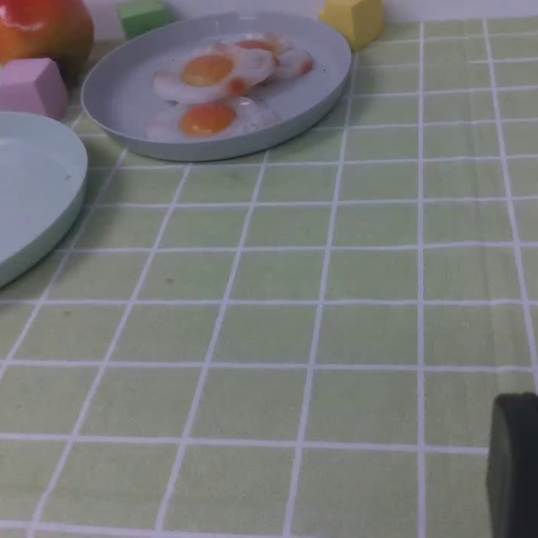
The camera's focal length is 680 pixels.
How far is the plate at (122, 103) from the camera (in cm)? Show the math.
Real span ≈ 18.4 cm
Edge pixels: (82, 105), (350, 69)
Span in pixels = sqrt((350 - 82)^2 + (105 - 69)^2) = 270 px
Distance from the camera = focal length * real span / span in pixels = 680 * 18.4 / 270 = 46.3 cm
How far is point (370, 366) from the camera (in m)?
0.297
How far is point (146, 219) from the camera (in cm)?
39.2
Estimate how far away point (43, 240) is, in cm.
36.1
